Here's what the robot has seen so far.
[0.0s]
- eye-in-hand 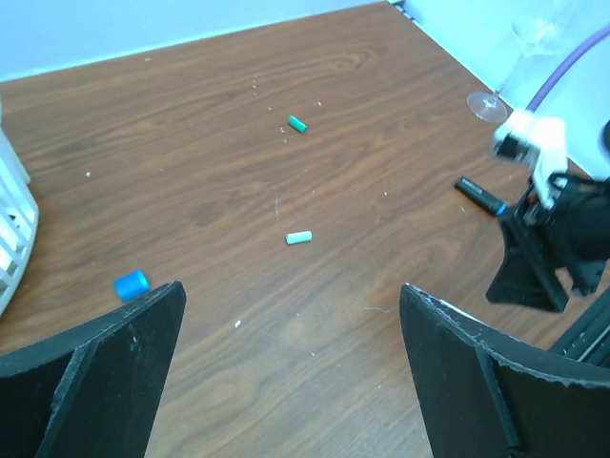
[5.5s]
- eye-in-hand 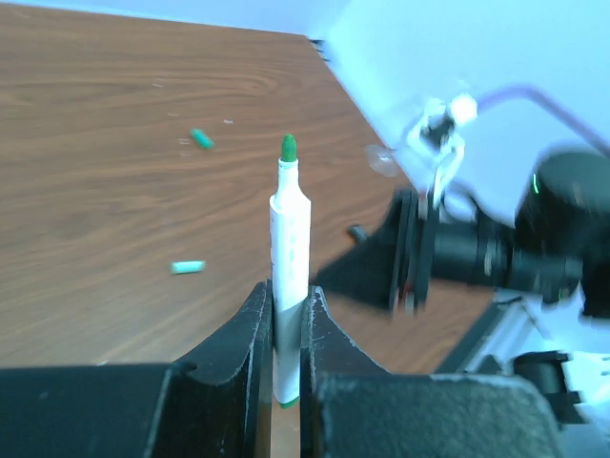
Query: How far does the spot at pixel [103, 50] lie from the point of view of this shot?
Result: 51.1 cm
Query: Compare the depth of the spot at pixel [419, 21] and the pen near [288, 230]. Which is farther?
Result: The spot at pixel [419, 21]
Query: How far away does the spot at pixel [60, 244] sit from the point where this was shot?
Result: 36.2 cm
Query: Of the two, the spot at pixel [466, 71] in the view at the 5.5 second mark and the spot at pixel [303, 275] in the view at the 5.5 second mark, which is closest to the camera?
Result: The spot at pixel [303, 275] in the view at the 5.5 second mark
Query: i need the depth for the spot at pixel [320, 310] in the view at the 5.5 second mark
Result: 11.3 cm
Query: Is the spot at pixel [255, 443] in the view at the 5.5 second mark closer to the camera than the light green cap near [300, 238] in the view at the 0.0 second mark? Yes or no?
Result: Yes
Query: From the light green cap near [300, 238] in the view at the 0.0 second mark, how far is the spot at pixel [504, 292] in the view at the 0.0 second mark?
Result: 23.4 cm
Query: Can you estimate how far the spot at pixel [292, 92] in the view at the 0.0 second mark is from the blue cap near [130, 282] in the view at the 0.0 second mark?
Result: 39.5 cm
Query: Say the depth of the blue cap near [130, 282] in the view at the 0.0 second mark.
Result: 38.9 cm
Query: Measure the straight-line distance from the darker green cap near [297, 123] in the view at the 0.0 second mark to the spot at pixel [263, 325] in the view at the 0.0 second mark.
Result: 31.2 cm
